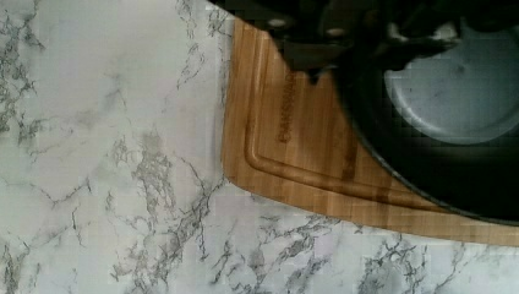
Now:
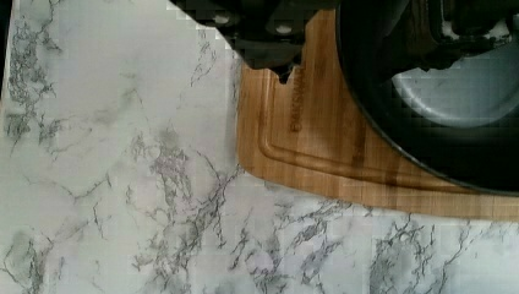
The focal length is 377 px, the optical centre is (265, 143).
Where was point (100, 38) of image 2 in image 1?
[85, 36]
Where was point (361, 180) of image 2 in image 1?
[351, 196]
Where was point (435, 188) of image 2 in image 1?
[428, 207]
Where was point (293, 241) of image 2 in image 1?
[278, 257]
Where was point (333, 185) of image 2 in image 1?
[321, 201]
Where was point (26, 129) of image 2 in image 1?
[5, 128]
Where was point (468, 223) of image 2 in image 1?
[462, 245]
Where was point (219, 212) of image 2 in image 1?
[202, 223]
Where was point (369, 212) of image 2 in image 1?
[359, 229]
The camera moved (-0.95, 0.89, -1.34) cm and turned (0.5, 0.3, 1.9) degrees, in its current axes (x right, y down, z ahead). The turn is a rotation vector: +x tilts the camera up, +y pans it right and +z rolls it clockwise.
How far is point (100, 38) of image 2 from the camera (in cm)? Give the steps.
In image 1: (85, 36)
Lens distortion: small
With the camera's turn undone = (85, 36) rotated by (-0.5, -0.3, -1.9) degrees = (80, 45)
Shift in x = 80 − 100 = -20 px
Pixels from centre = 80 − 265 = -185 px
Depth = (focal length × move right − pixels from centre × move ahead) ÷ shift = (377 × (-0.95) − (-185) × (-1.34)) ÷ (-20) = (-358.15 − 247.9) ÷ (-20) = -606.05 ÷ (-20) = 30.3 cm
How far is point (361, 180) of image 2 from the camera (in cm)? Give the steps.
In image 1: (351, 196)
Lens distortion: small
With the camera's turn undone = (351, 196) rotated by (-0.5, -0.3, -1.9) degrees = (351, 196)
Shift in y = 196 − 180 = 16 px
Pixels from centre = 196 − 143 = 53 px
Depth = (focal length × move down − pixels from centre × move ahead) ÷ shift = (377 × 0.89 − 53 × (-1.34)) ÷ 16 = (335.53 − (-71.02)) ÷ 16 = 406.55 ÷ 16 = 25.4 cm
